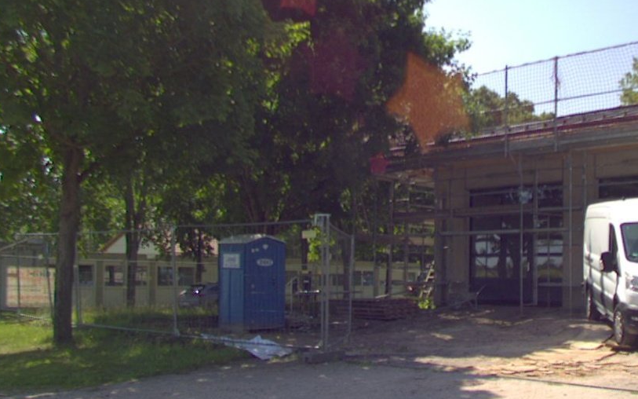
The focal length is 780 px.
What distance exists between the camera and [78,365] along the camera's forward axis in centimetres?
1214

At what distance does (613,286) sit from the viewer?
12905 millimetres

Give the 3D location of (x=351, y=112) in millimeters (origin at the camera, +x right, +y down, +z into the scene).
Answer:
(781, -1867, 17641)

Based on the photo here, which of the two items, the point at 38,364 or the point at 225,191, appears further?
the point at 225,191

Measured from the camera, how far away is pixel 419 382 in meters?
8.94

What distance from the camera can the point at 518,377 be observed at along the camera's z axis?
29.2ft

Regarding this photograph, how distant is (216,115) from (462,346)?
237 inches

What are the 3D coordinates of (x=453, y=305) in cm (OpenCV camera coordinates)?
(393, 299, 2224)

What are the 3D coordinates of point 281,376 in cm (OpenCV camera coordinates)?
(-47, 225, 1022)

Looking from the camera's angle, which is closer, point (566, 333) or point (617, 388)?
point (617, 388)

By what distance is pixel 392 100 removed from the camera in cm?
1752

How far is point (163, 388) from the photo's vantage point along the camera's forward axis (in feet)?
32.9

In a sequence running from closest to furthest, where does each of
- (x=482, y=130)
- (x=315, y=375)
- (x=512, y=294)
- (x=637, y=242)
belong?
(x=315, y=375) → (x=637, y=242) → (x=482, y=130) → (x=512, y=294)

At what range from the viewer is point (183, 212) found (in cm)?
3307

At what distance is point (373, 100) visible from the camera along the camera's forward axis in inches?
682

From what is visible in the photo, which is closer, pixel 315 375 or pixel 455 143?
pixel 315 375

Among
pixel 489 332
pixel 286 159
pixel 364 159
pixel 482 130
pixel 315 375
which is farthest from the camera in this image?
pixel 482 130

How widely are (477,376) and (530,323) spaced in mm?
9513

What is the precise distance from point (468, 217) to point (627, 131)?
6.48 m

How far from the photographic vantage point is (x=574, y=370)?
940 cm

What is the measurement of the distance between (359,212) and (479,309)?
5280 millimetres

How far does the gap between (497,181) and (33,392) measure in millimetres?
15790

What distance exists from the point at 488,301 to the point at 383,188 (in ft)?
18.3
